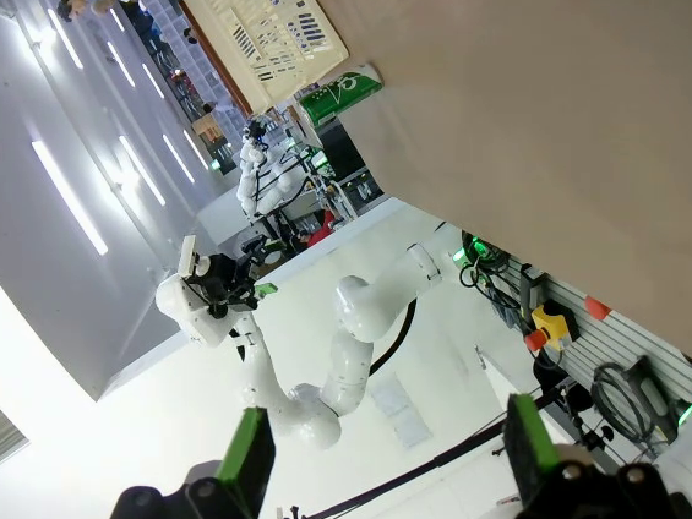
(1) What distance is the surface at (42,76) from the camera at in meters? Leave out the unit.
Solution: 3.13
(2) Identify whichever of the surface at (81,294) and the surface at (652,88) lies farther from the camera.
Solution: surface at (81,294)
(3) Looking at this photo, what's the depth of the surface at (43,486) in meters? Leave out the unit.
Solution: 2.04
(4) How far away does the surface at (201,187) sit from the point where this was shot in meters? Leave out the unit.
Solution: 6.63
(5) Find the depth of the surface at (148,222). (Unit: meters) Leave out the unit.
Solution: 4.06
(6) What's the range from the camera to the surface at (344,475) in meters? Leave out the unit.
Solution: 2.42
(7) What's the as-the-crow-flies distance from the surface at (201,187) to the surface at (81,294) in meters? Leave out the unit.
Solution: 4.50
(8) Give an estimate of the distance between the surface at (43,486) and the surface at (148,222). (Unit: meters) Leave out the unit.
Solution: 2.70
